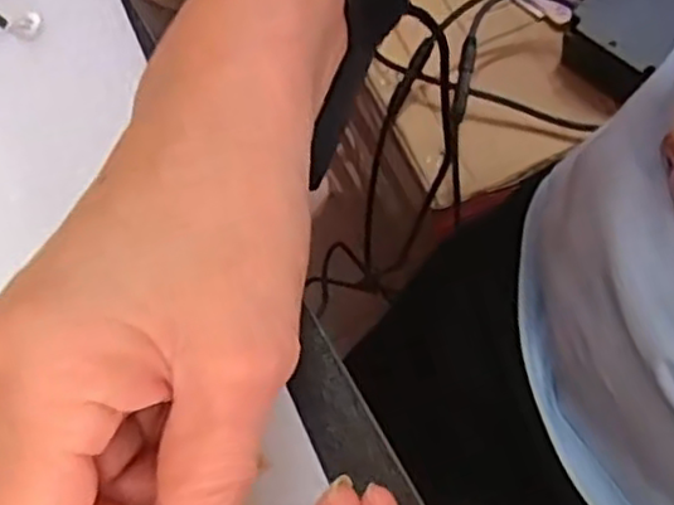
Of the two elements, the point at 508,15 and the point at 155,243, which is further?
the point at 508,15

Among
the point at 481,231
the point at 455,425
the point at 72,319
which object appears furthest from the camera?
the point at 481,231

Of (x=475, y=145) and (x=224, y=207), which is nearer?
(x=224, y=207)

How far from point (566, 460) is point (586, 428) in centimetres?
3.1

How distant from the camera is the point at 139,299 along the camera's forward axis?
0.556 feet

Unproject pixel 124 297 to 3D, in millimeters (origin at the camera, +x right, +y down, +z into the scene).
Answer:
(-44, 10, 169)

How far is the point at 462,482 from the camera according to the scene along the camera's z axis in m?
0.39

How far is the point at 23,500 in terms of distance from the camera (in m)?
0.16

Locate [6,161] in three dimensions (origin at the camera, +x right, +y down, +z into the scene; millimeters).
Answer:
(-119, -32, 305)

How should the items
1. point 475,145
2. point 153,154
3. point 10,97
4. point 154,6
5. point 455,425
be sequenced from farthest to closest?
point 154,6
point 475,145
point 455,425
point 10,97
point 153,154

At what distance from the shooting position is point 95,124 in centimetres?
31.2

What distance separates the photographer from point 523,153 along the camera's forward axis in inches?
23.51

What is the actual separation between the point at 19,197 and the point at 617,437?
269 mm

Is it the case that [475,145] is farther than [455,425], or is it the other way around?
[475,145]

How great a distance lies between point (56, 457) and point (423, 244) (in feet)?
1.43

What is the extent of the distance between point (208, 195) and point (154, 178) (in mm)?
13

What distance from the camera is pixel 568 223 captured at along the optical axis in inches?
14.62

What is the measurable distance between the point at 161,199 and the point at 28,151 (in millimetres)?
148

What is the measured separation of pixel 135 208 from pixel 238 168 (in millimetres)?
25

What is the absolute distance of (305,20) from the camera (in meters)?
0.21

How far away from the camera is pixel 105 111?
314mm

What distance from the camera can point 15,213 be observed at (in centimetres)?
29.6

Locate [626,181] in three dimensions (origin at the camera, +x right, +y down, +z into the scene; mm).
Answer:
(128, -31, 352)
